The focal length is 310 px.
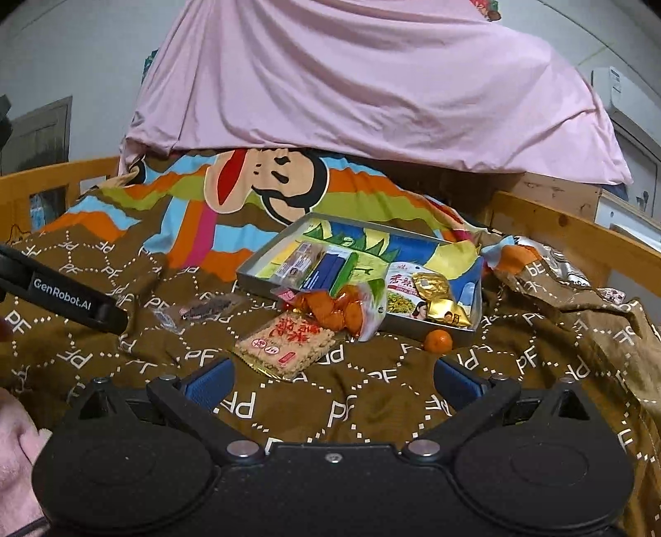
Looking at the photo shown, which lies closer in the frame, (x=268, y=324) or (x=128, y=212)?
(x=268, y=324)

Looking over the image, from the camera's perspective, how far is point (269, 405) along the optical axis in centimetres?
24.5

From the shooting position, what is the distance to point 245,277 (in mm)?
449

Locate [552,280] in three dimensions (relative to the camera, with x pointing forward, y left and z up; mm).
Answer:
(399, -343, 8)

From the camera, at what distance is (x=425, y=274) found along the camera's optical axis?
45.4 centimetres

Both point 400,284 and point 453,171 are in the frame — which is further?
point 453,171

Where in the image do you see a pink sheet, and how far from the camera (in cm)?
[372,91], 67.8 cm

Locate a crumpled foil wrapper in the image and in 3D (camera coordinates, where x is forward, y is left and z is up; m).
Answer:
(431, 284), at (0.440, -0.144, 0.001)

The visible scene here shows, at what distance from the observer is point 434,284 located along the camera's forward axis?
441 mm

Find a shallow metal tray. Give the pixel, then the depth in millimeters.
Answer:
[248, 275], 443 millimeters

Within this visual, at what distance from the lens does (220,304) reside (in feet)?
1.32

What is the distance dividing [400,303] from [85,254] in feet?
1.63

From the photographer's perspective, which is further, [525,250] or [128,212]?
[128,212]

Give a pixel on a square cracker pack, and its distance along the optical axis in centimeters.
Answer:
(283, 342), 32.7 centimeters

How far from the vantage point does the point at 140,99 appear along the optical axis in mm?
723

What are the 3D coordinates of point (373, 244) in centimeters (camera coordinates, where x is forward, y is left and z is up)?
(59.0, -7.6, 7.9)

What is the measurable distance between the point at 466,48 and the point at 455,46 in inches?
1.25

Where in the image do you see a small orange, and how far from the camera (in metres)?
(438, 341), 0.335 metres

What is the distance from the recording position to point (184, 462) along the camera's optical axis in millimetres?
47

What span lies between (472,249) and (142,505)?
572 mm

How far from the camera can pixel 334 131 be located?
2.394 feet

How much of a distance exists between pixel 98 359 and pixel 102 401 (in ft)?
0.81
